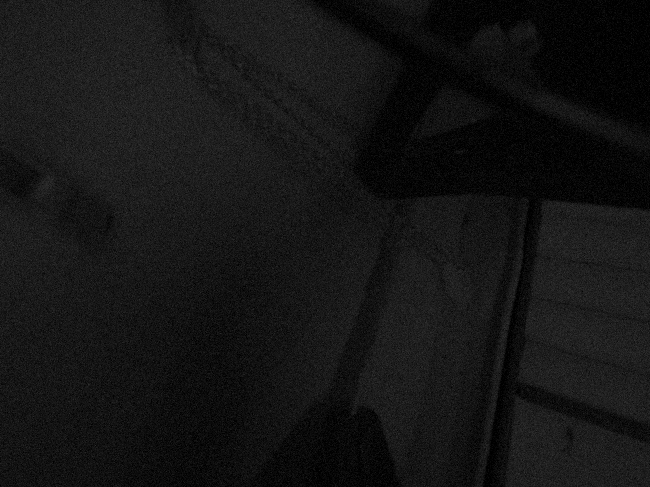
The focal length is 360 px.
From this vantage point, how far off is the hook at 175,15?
3.0 inches.
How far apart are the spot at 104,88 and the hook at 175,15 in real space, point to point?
0.8 inches.
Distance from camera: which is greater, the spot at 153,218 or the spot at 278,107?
The spot at 278,107.
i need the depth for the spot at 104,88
2.7 inches.
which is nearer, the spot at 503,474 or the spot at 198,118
The spot at 198,118.
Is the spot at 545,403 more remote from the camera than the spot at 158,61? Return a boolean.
True
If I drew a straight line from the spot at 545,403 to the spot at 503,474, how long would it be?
1.2 inches.
